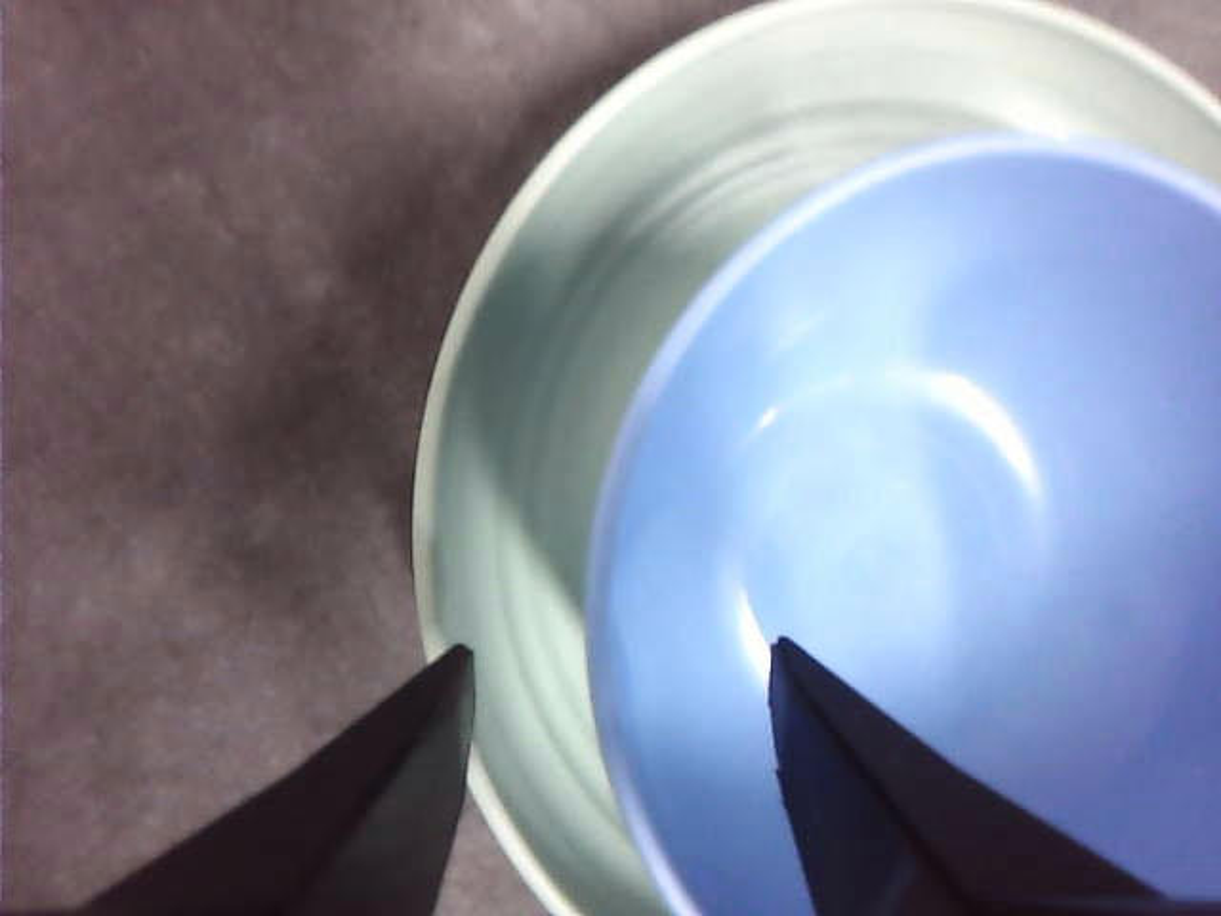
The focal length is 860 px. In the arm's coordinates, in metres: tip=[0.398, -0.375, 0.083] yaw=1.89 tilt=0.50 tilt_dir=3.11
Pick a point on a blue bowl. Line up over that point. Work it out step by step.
Blue bowl: pixel (918, 516)
Where the gripper would land: (631, 667)
Gap right in the picture ≈ 0.069 m
Gap up in the picture ≈ 0.024 m
Picture right, in the arm's axes = (cos(yaw), sin(yaw)) = (cos(1.89), sin(1.89)) = (-0.314, 0.949)
Picture up, in the arm's axes = (-sin(yaw), cos(yaw)) = (-0.949, -0.314)
Move = gap right × picture right + gap up × picture up = 0.069 × (-0.314, 0.949) + 0.024 × (-0.949, -0.314) = (-0.044, 0.058) m
Goal = tip + move = (0.398, -0.375) + (-0.044, 0.058) = (0.354, -0.317) m
Length of the move = √((-0.044)² + 0.058²) = 0.073 m
Lined up already (within 0.02 m)? 0.073 ≥ 0.02, so no
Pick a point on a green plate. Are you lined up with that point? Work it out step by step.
Green plate: pixel (523, 476)
Where the gripper would land: (631, 667)
Gap right in the picture ≈ -0.014 m
Gap up in the picture ≈ 0.031 m
Picture right, in the arm's axes = (cos(yaw), sin(yaw)) = (cos(1.89), sin(1.89)) = (-0.314, 0.949)
Picture up, in the arm's axes = (-sin(yaw), cos(yaw)) = (-0.949, -0.314)
Move = gap right × picture right + gap up × picture up = -0.014 × (-0.314, 0.949) + 0.031 × (-0.949, -0.314) = (-0.025, -0.023) m
Goal = tip + move = (0.398, -0.375) + (-0.025, -0.023) = (0.373, -0.398) m
Length of the move = √((-0.025)² + (-0.023)²) = 0.034 m
Lined up (within 0.02 m)? 0.034 ≥ 0.02, so no
